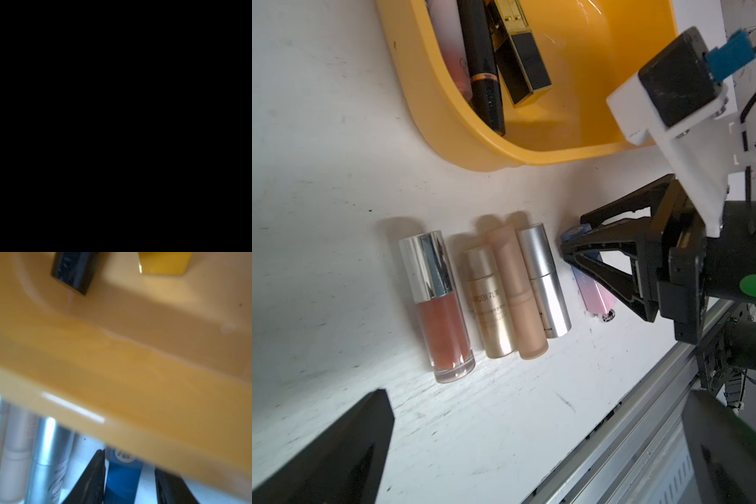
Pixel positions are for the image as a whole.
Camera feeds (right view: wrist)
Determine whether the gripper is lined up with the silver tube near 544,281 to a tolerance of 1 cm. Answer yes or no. No
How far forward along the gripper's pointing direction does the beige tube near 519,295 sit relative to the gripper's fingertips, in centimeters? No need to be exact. 9
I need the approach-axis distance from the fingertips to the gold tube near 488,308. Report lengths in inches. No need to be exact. 3
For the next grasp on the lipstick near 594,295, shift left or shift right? right
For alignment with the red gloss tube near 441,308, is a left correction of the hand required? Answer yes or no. Yes
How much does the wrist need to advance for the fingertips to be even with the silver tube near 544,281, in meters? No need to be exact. 0.10
